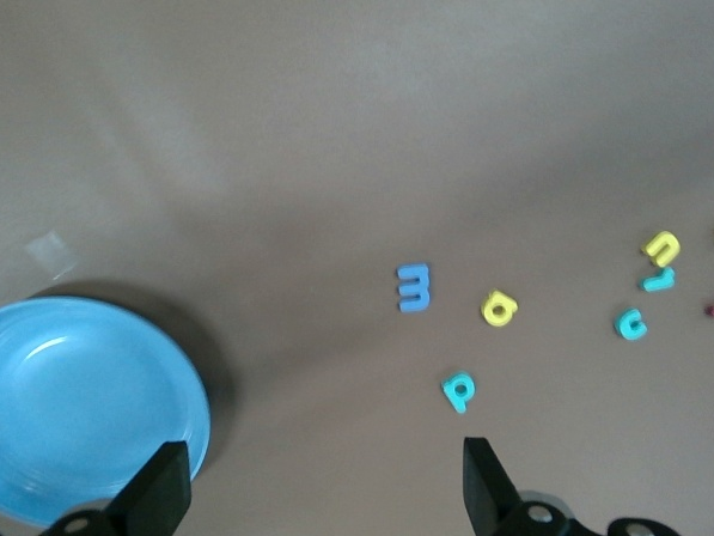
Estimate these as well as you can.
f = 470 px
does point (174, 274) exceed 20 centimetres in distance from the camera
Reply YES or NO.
YES
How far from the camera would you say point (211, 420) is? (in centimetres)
The camera is 38.2 centimetres from point (211, 420).
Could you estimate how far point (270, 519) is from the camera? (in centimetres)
About 41.3 centimetres.
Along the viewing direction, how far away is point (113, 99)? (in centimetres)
It's roughly 31.4 centimetres from the lens.
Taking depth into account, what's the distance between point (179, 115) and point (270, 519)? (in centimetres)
I get 34.8 centimetres.
